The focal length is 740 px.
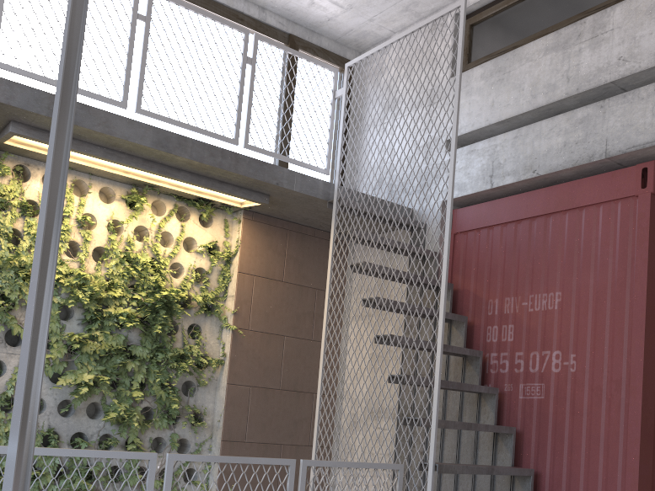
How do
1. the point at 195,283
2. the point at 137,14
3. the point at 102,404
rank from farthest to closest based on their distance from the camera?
the point at 195,283, the point at 102,404, the point at 137,14

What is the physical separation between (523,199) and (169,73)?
128 inches

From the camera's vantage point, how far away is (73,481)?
222 inches

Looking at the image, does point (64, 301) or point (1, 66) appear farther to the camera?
point (64, 301)

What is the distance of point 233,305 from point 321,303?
961 millimetres

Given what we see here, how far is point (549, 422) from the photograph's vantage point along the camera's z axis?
5.34 meters

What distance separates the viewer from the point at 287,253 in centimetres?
699

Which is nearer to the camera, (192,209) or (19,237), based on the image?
(19,237)

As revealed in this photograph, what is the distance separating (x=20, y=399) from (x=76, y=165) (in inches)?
151

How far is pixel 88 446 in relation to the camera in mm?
5772

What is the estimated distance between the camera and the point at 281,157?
6090mm

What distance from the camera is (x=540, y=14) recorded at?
632 centimetres

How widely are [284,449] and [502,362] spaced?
7.19 feet

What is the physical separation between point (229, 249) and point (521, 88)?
284 centimetres

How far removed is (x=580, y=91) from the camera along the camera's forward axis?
5682mm

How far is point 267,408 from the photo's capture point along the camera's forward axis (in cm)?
661

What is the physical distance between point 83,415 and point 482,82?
14.2 feet

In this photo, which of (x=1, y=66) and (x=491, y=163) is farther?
(x=491, y=163)

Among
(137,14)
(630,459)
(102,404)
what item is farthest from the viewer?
(102,404)

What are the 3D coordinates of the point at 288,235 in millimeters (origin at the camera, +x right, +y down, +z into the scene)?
(-365, -88, 7025)

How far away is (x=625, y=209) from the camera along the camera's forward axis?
5.27 meters

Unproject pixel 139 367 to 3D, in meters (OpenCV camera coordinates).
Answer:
(-1.58, 1.02, 6.09)

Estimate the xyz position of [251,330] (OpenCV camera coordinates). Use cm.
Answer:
(-69, 77, 664)
